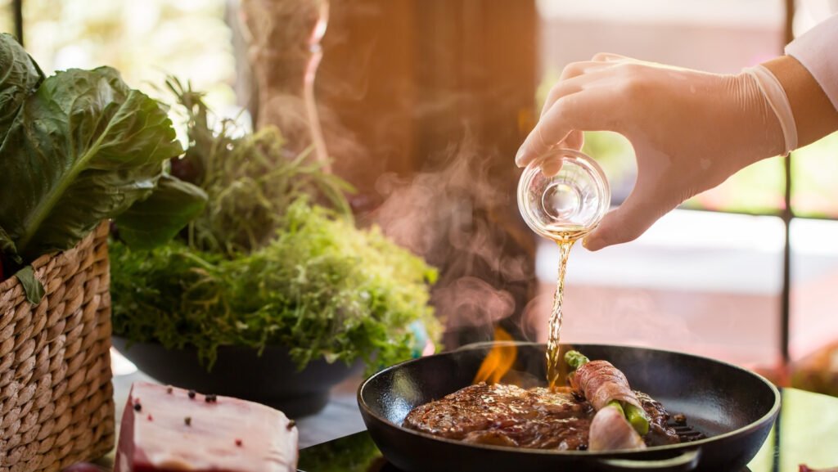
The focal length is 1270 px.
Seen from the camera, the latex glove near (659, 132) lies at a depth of 0.90 meters.
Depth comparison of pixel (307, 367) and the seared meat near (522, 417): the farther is pixel (307, 367).
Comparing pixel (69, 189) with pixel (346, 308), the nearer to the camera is pixel (69, 189).
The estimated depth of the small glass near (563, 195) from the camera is 0.90 meters.
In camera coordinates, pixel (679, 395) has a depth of 0.90 meters.
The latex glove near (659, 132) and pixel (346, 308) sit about 0.27 meters from each other.
